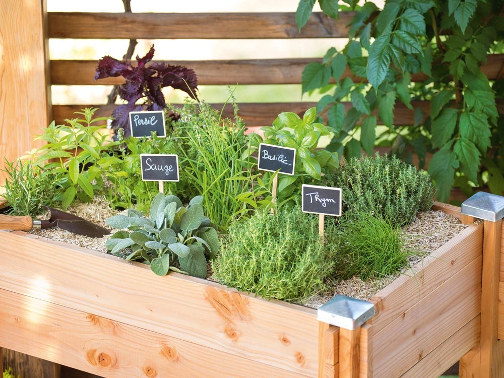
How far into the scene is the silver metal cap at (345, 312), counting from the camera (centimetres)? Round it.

~141 centimetres.

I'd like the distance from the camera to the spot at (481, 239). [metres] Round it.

~1.77 metres.

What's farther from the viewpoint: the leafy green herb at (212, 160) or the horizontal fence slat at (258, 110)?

The horizontal fence slat.

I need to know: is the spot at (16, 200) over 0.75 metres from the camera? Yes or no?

Yes.

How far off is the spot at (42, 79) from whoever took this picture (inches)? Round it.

~85 inches.

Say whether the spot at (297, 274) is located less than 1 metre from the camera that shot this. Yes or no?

No.

